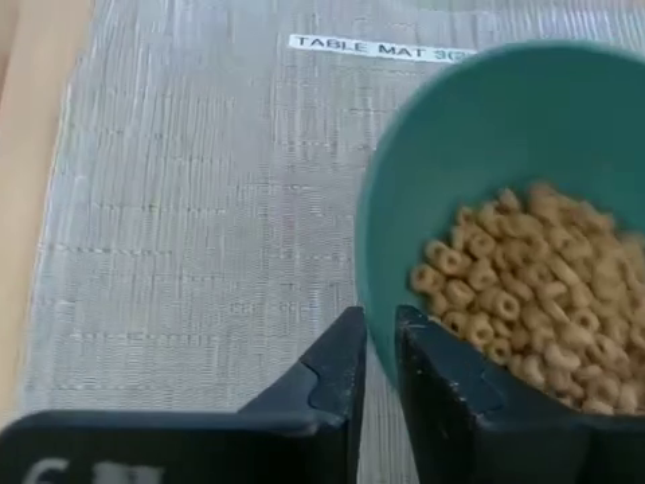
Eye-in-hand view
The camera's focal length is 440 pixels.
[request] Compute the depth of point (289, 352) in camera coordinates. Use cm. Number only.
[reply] 17.9
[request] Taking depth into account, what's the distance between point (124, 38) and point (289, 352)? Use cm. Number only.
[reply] 17.3
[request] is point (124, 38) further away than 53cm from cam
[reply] Nope.
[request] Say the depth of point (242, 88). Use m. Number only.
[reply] 0.214
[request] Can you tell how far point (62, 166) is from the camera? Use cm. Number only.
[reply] 19.5
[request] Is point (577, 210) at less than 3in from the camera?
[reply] Nope.
